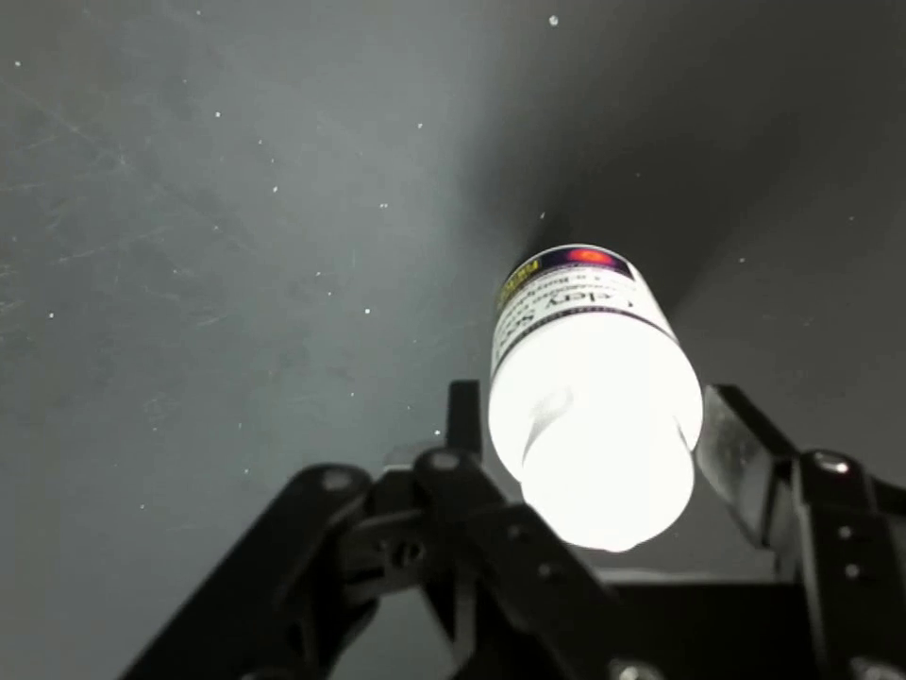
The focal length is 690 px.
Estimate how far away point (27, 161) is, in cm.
23.7
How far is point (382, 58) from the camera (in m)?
0.22
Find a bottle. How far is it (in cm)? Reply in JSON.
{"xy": [586, 365], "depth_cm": 16.6}
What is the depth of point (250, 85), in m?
0.22
